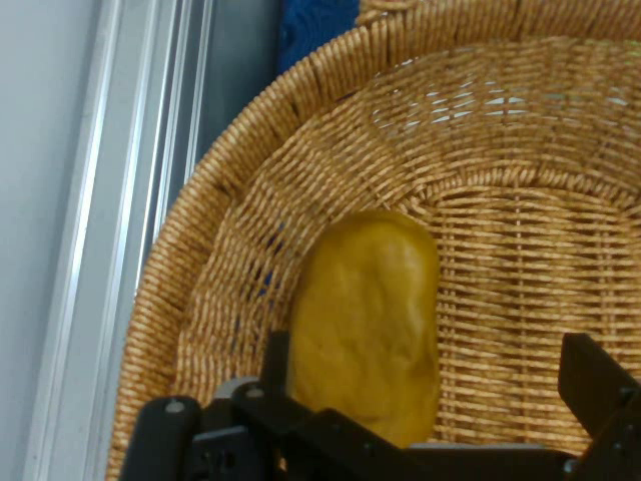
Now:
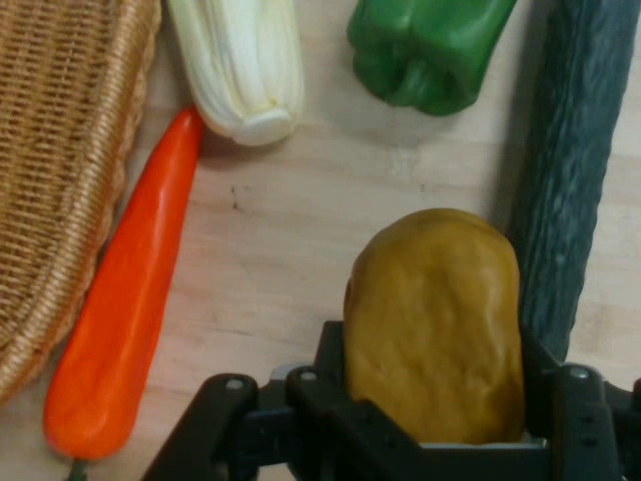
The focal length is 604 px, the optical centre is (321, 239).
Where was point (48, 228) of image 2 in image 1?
out of view
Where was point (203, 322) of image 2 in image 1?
out of view
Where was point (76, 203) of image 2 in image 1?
out of view
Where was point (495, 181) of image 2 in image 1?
out of view
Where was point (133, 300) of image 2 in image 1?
out of view
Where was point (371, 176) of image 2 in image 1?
out of view
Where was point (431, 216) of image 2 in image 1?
moved
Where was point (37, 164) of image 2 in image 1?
out of view
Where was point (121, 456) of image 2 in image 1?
out of view
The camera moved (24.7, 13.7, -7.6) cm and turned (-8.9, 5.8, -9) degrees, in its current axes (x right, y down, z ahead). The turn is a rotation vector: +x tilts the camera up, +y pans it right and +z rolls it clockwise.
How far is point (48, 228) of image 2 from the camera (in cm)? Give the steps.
Same point in image 1: out of view, so can't triangulate
Depth by eye ≈ 31.3 cm
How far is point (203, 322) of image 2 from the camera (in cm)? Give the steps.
Same point in image 1: out of view, so can't triangulate
Depth by eye ≈ 30.0 cm
